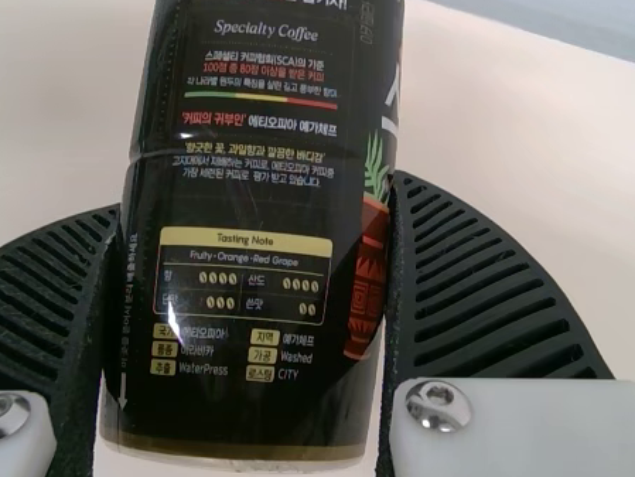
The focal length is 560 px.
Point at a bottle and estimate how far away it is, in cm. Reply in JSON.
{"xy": [252, 246], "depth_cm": 9.8}
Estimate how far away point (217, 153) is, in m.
0.101
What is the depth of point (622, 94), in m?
0.289
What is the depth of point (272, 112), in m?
0.102
